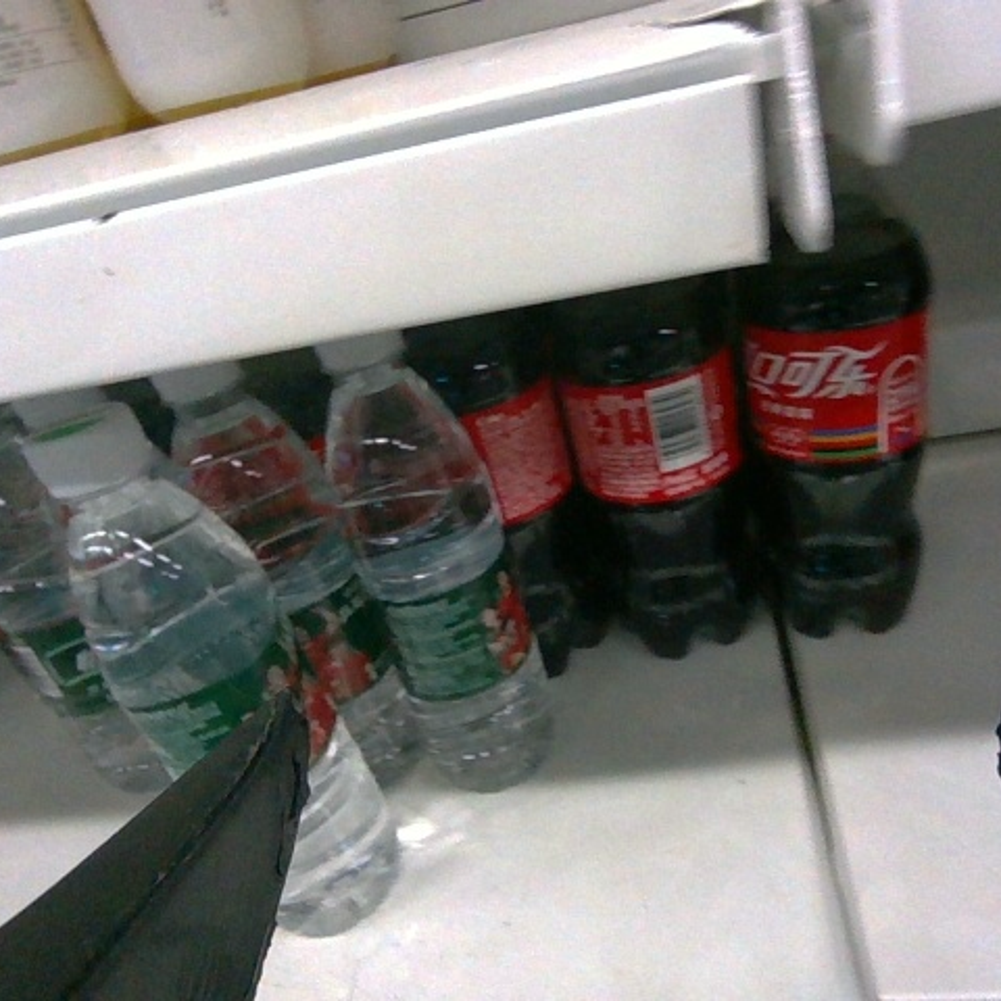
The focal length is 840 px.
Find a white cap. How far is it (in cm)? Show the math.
Location: (96, 453)
Edges: (76, 421), (103, 489)
Size in the image = √((103 − 76)² + (489 − 421)²) = 73 px
Physical size ≈ 2.1 cm
Depth = focal length × physical size / size in the image = 840 × 2.1 / 73 = 24.2 cm
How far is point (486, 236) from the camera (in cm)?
13.4
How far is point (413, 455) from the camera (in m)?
0.31
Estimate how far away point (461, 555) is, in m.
0.32
